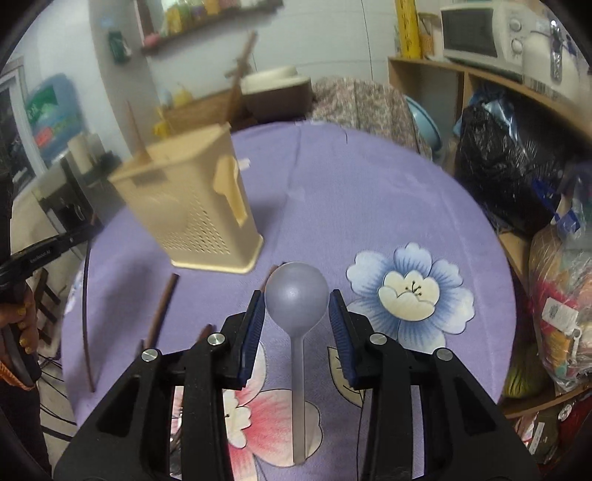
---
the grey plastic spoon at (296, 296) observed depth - 12.0 cm.
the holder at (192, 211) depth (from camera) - 19.7 cm.
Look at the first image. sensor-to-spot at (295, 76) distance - 62.5 cm.
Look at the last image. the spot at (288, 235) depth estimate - 29.1 cm.
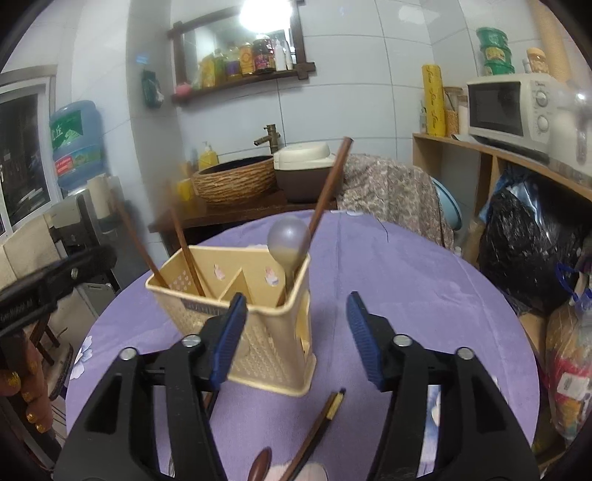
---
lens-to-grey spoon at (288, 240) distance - 17.1 cm.
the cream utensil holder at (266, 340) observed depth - 15.7 cm.
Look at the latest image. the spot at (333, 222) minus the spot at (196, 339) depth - 47.7 cm.
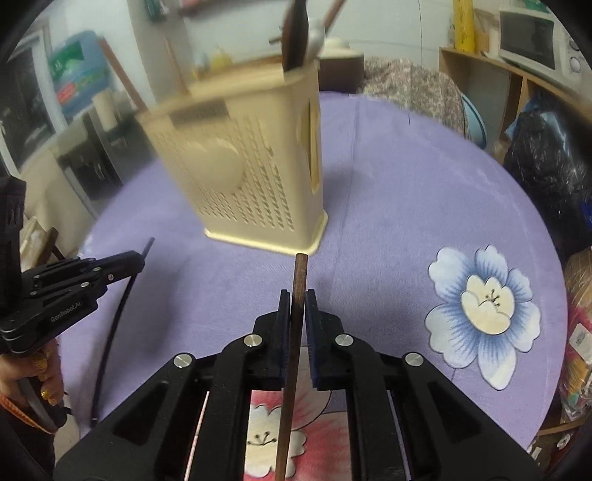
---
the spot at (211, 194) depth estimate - 18.5 cm.
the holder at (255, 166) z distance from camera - 14.4 cm.
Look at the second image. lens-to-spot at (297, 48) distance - 83.0 cm.
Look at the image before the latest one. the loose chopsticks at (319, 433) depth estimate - 16.4 cm.
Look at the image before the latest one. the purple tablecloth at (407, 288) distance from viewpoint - 32.9 cm.
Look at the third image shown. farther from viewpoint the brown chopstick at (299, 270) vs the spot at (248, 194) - The spot at (248, 194).
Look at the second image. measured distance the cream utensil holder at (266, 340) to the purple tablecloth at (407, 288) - 26.4 cm.
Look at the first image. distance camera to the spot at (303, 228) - 29.6 cm.
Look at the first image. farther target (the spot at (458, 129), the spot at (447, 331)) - The spot at (458, 129).
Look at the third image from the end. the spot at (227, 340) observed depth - 7.7 cm.
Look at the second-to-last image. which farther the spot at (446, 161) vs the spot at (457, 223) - The spot at (446, 161).
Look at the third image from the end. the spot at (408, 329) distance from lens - 18.0 cm.
